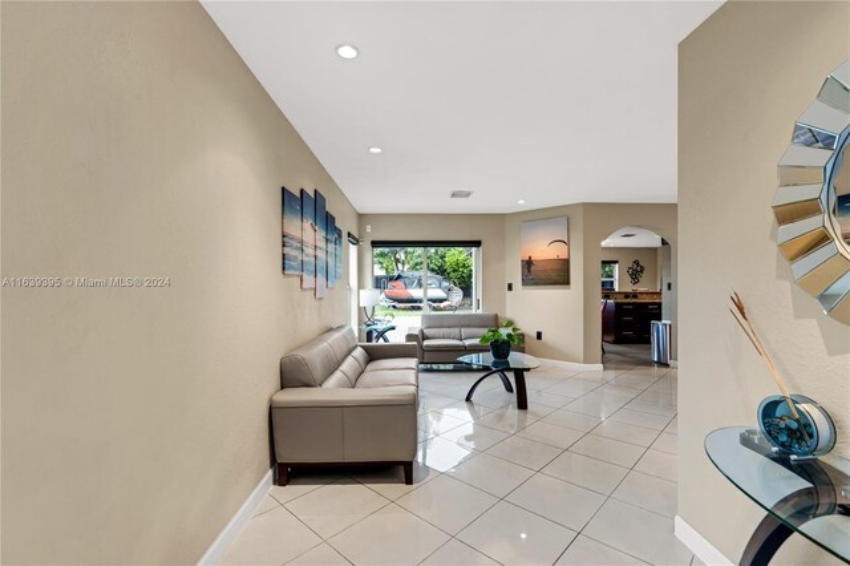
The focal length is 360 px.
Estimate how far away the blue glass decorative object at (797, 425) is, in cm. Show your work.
Opposite edges: (758, 425), (835, 426)
Physical size ~ 25.7 cm
Size in pixels = sqrt((835 - 758)**2 + (426 - 425)**2) = 77 px
Depth = focal length * physical size / size in pixels = 360 * 25.7 / 77 = 120.2 cm
